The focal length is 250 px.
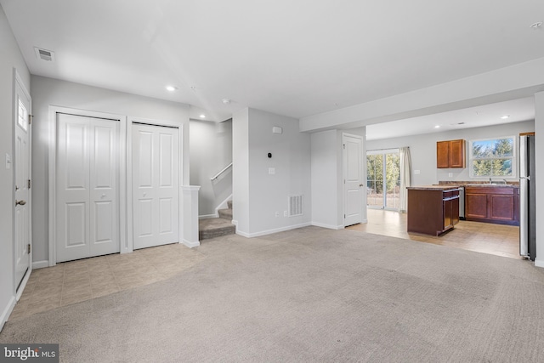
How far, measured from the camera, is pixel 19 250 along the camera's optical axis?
2.72 metres

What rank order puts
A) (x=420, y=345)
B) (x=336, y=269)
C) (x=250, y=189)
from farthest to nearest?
(x=250, y=189)
(x=336, y=269)
(x=420, y=345)

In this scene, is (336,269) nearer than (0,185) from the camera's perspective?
No

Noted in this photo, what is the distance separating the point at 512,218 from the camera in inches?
240

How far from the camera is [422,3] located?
2.04 metres

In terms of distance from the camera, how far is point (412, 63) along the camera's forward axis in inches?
121

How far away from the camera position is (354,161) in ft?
20.4

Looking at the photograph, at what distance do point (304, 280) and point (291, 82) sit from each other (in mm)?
2689

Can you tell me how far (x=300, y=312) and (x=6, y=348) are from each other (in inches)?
83.2

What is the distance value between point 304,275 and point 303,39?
259 centimetres

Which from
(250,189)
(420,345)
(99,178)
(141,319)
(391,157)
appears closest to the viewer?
(420,345)

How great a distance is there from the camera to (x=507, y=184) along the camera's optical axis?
21.2 ft

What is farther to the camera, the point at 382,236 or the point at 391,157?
the point at 391,157

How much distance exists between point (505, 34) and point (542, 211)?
7.58 feet

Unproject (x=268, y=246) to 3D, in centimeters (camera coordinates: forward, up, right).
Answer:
(429, -109, -6)

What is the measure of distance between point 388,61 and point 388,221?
4.82m

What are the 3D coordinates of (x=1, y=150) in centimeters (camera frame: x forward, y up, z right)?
(204, 25, -218)

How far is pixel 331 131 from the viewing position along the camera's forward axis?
18.7 ft

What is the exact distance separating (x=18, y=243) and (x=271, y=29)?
338cm

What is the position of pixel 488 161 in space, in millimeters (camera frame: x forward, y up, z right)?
(6977, 562, 5958)

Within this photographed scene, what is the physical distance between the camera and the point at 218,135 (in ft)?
21.2

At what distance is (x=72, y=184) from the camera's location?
362 centimetres

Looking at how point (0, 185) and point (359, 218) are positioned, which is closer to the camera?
point (0, 185)
